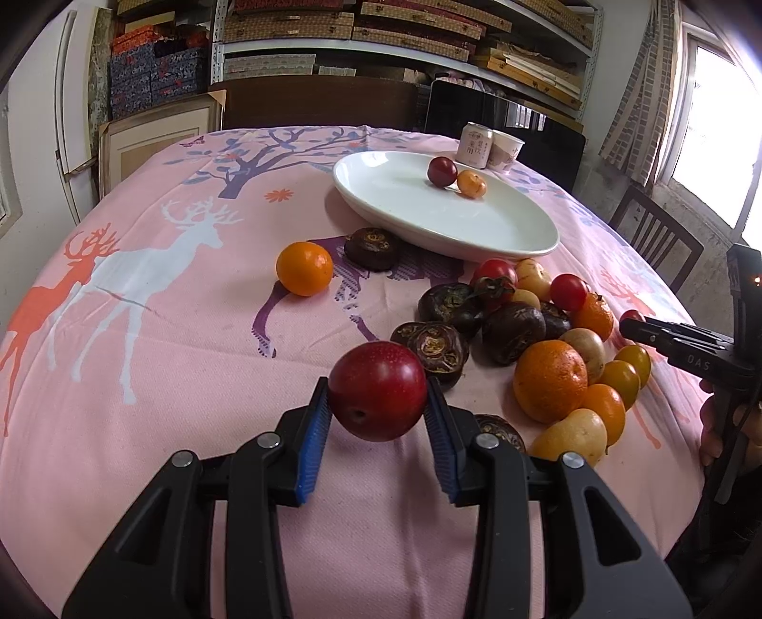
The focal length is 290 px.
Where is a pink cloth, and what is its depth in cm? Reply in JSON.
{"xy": [181, 349], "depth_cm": 14.2}
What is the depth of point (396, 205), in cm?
29.3
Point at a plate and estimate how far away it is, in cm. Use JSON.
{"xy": [387, 187], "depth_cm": 32.6}
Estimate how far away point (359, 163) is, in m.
0.32
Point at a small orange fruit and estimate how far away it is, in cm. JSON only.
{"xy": [305, 265], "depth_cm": 17.5}
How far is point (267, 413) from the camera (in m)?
0.13
